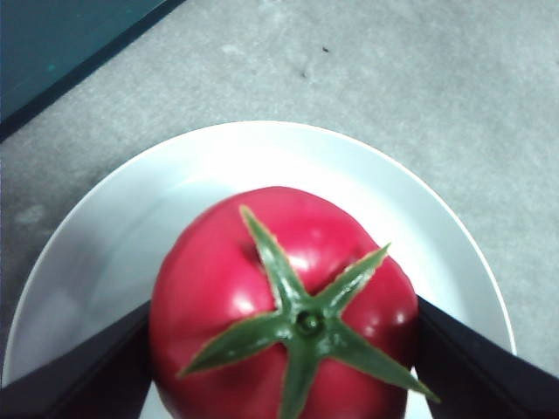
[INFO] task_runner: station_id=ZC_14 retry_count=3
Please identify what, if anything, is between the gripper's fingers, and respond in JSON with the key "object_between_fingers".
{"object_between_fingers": "tomato"}
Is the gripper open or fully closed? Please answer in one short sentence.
The gripper is not fully closed, as its fingers are apart.
Estimate how far from the lens the spot at pixel (162, 77) is. (Unit: metres)
0.20 m.
The tomato near (279, 297) is how far from the camera, in metres?
0.10 m.
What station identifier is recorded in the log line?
The station identifier is ZC_14.
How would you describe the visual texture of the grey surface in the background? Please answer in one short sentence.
The grey surface has a mottled, speckled appearance.
I'd like to know which is nearer the camera: the spot at pixel (501, 48) or the spot at pixel (205, 306).
The spot at pixel (205, 306).
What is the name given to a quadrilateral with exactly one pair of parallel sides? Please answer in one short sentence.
Such a quadrilateral is called a trapezoid, or a trapezium in British English.
depth from camera for the plate near (114, 209)
(Unit: metres)
0.16 m.
